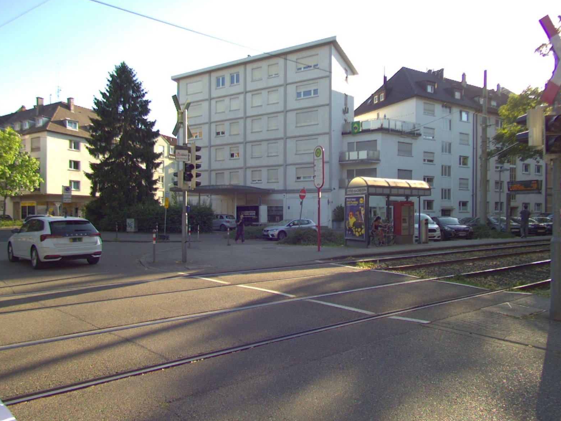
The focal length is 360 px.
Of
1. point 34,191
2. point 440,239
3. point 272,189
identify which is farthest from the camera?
point 34,191

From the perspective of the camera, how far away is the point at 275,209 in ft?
133

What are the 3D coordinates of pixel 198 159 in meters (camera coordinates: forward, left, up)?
(10.92, 2.53, 1.52)

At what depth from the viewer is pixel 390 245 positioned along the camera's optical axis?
1701 centimetres

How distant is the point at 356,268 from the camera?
10.6 m

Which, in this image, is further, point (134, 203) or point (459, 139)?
point (459, 139)

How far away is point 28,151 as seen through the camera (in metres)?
47.7

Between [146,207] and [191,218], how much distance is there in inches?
147

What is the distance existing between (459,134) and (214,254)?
41.8 metres

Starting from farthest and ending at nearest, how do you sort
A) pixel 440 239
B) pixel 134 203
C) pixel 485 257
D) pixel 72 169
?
pixel 72 169, pixel 134 203, pixel 440 239, pixel 485 257

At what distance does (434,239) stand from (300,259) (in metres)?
10.6

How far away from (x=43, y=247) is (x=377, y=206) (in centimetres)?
1347

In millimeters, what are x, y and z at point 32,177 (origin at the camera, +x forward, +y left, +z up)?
(42731, 30741, 4002)

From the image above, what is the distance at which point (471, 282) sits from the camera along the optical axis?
327 inches

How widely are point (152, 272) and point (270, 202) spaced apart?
102 ft

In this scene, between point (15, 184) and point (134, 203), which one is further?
point (15, 184)

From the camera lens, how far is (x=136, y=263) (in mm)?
11436

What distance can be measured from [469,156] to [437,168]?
6.31 m

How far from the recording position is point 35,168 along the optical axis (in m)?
42.8

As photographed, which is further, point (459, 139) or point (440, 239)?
point (459, 139)

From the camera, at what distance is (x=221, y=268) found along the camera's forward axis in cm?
985

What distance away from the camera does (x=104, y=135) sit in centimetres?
3205

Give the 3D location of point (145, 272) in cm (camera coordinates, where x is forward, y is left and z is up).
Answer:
(937, 361, -160)
